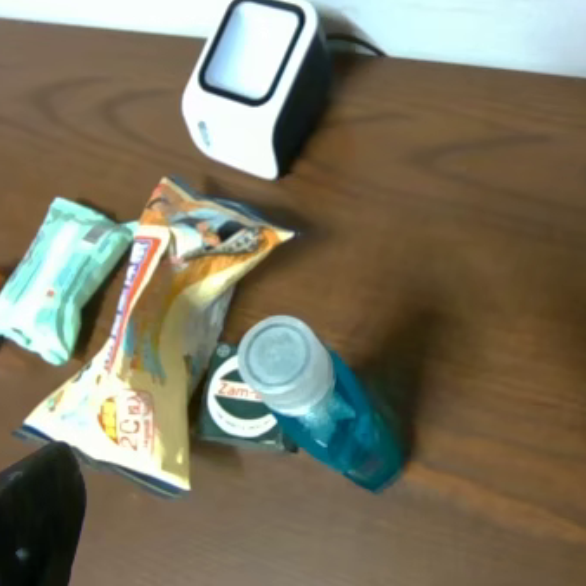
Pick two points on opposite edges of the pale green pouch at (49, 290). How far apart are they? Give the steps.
Physical span: about 11.7 cm
Edge pixels: (20, 344), (93, 210)
Span in pixels = sqrt((93 - 20)^2 + (344 - 210)^2) = 153 px
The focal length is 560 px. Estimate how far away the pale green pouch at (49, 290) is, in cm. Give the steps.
Depth = focal length * physical span / span in pixels = 560 * 11.7 / 153 = 42.8 cm
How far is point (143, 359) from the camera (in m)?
0.33
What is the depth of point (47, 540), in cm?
8.1
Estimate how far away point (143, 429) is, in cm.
31.6
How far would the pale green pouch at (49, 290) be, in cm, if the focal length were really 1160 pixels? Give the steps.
Depth = focal length * physical span / span in pixels = 1160 * 11.7 / 153 = 88.7 cm
